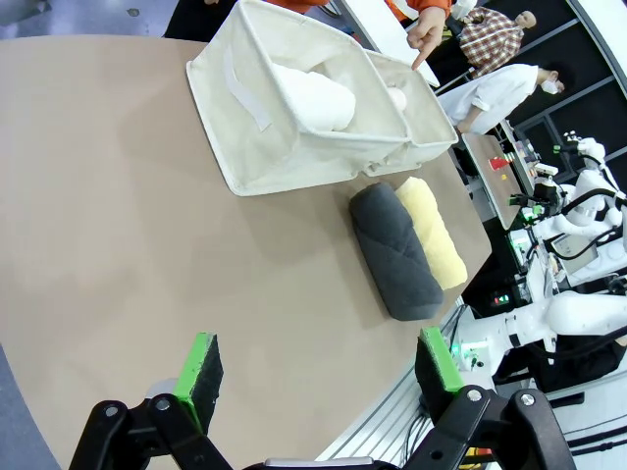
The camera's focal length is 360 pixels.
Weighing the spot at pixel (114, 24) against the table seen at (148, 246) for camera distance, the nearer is the table seen at (148, 246).
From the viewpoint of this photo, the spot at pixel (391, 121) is 22in away.
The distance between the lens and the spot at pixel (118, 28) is 53in.
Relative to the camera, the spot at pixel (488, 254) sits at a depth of 40in.
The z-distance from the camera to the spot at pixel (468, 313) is 42in.
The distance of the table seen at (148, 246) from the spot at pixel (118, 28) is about 64in.
